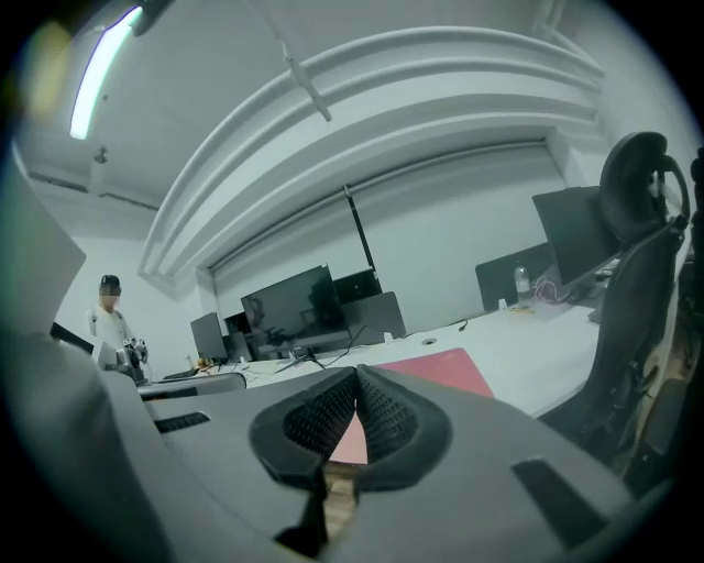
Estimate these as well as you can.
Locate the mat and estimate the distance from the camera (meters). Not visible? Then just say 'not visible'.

(440, 370), 0.47 m

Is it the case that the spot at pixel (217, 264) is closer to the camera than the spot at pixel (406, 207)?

Nope

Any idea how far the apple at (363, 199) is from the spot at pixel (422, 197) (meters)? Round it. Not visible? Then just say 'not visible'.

not visible

